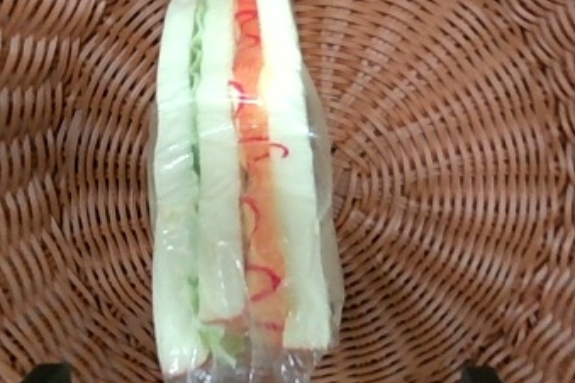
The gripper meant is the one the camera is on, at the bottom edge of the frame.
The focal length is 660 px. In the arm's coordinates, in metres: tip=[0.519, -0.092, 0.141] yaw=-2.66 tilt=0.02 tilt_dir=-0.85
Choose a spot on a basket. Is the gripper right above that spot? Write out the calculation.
Basket: pixel (494, 43)
Going straight down, the gripper lands at: (274, 358)
Offset right in the image ≈ 0.087 m
Offset up in the image ≈ 0.086 m
Image right, in the arm's axes = (cos(yaw), sin(yaw)) = (cos(-2.66), sin(-2.66)) = (-0.886, -0.463)
Image up, in the arm's axes = (-sin(yaw), cos(yaw)) = (0.463, -0.886)
Move = offset right · image right + offset up · image up = 0.087 · (-0.886, -0.463) + 0.086 · (0.463, -0.886) = (-0.037, -0.116) m
Target = tip + move = (0.519, -0.092) + (-0.037, -0.116) = (0.482, -0.208) m
Length of the move = √((-0.037)² + (-0.116)²) = 0.122 m
Lined up (within 0.02 m)? 0.122 ≥ 0.02, so no
